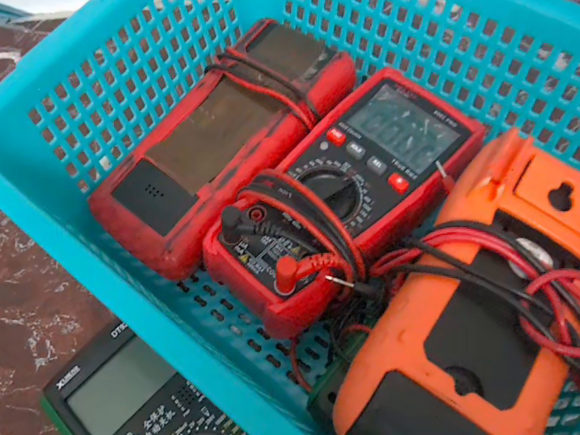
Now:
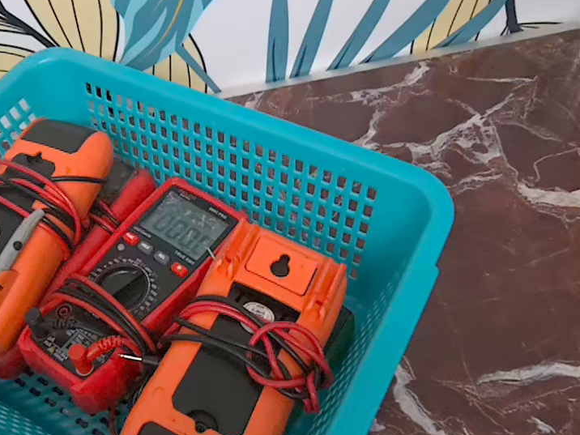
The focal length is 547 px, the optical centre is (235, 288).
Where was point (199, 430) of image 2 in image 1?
[459, 392]
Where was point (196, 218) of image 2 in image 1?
[417, 122]
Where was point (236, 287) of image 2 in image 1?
[500, 215]
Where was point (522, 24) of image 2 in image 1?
out of view
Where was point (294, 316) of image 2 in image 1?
[576, 263]
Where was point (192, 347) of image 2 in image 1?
[447, 285]
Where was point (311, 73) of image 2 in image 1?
out of view
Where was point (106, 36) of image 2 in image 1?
out of view
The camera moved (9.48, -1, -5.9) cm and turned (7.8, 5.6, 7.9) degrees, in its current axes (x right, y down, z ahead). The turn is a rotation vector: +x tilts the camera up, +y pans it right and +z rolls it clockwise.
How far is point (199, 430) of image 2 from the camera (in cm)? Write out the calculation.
Match in image 1: (459, 392)
Lens distortion: small, but non-square pixels can throw off triangulation
Depth by eye ≈ 28.5 cm
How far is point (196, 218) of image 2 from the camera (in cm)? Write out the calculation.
Match in image 1: (417, 122)
Lens distortion: small, but non-square pixels can throw off triangulation
Depth by eye ≈ 41.2 cm
